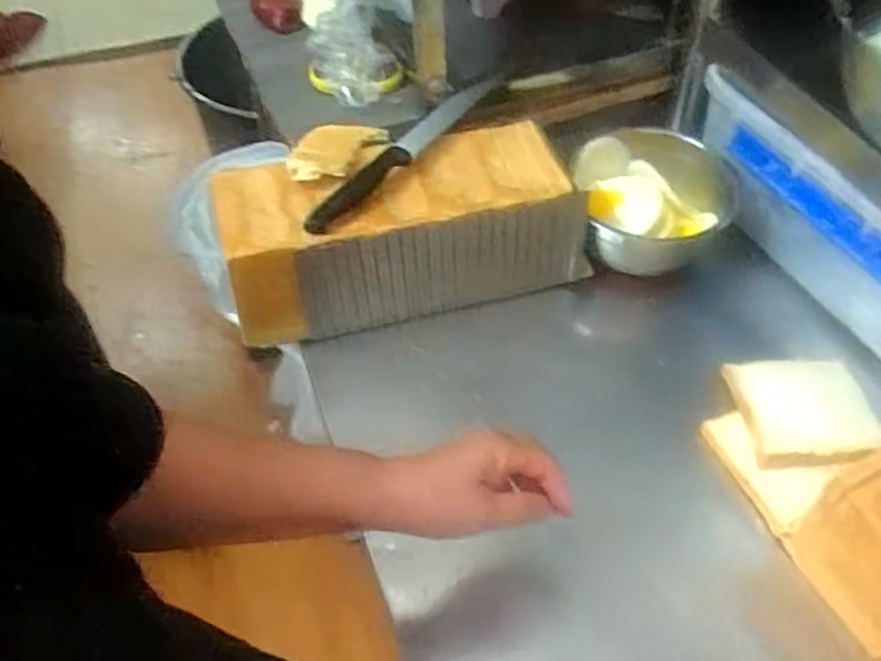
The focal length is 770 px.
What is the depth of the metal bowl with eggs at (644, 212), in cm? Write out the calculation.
Opposite edges: (573, 182), (732, 182)
True size across the view ~ 16.8 cm
Size in the image = 732 - 573 = 159 px
Distance = focal length * true size / size in the image = 770 * 16.8 / 159 = 81.4 cm
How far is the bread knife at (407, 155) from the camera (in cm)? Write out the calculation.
Opposite edges: (306, 232), (496, 76)
True size across the view ~ 23.6 cm
Size in the image = sqrt((496 - 306)**2 + (232 - 76)**2) = 246 px
Distance = focal length * true size / size in the image = 770 * 23.6 / 246 = 73.9 cm
